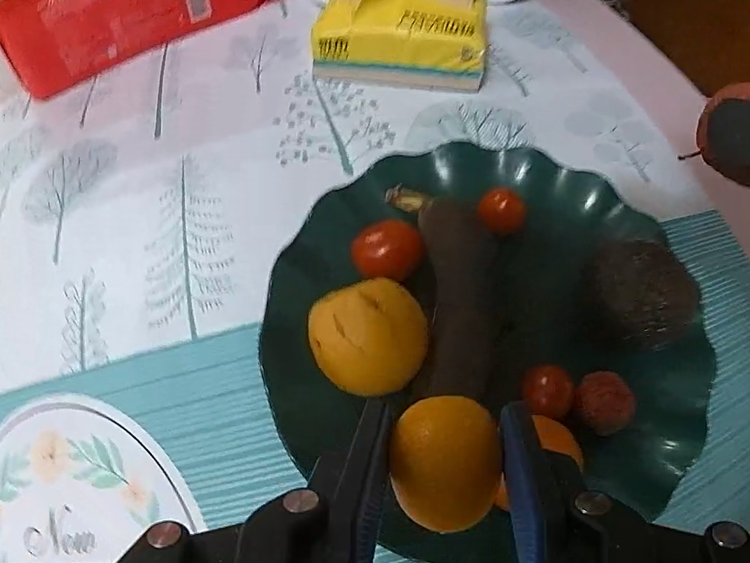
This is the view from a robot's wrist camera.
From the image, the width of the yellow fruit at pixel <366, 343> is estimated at 5 cm.
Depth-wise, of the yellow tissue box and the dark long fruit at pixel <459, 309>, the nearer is the dark long fruit.
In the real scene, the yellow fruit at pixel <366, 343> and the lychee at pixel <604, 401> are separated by 11 cm, point to point.
